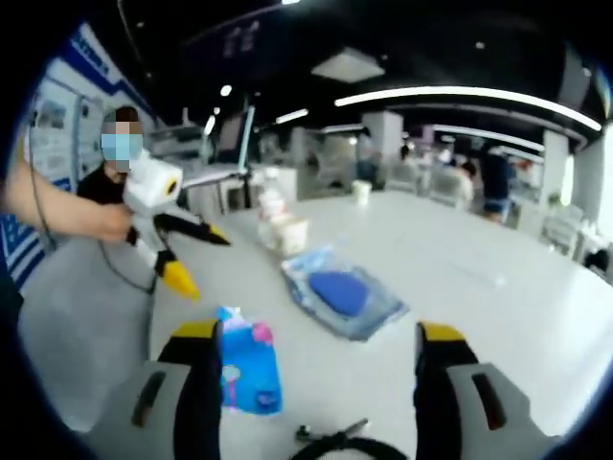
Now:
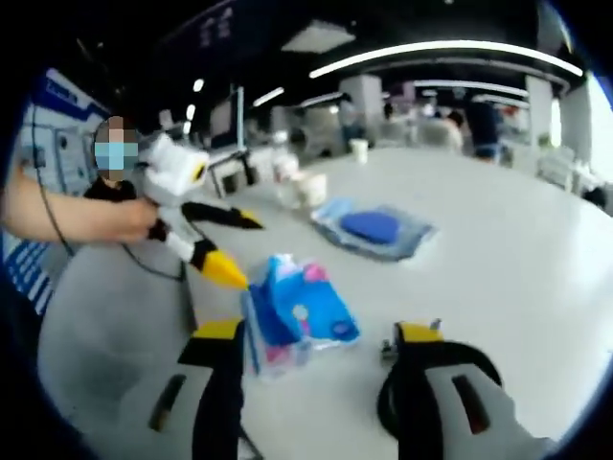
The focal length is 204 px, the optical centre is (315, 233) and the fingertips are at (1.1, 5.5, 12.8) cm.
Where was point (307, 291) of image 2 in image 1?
[249, 350]
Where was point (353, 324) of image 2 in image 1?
[280, 398]
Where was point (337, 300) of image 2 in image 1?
[274, 368]
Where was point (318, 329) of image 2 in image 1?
[242, 394]
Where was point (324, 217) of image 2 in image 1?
[295, 268]
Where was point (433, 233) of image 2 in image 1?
[402, 314]
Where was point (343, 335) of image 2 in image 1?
[264, 407]
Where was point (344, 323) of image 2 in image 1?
[270, 394]
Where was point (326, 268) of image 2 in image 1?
[274, 331]
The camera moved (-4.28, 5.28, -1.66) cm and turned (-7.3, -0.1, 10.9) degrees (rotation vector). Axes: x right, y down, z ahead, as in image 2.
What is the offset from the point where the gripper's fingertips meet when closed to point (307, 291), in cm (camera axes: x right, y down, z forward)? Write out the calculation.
Match in image 1: (249, 350)
Lens distortion: too large to triangulate
Depth ~ 21.6 cm
Right of the camera ~ -0.9 cm
Down from the camera ~ 6.3 cm
Offset = (right, down, depth) - fingertips = (-0.9, 6.3, 21.6) - (1.1, 5.5, 12.8) = (-2.0, 0.8, 8.8) cm
Between the fingers? no
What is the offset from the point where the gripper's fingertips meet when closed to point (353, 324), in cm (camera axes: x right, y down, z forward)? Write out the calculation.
Match in image 1: (280, 398)
Lens distortion: too large to triangulate
Depth ~ 17.6 cm
Right of the camera ~ 3.6 cm
Down from the camera ~ 8.5 cm
Offset = (right, down, depth) - fingertips = (3.6, 8.5, 17.6) - (1.1, 5.5, 12.8) = (2.5, 3.0, 4.8) cm
Between the fingers? no
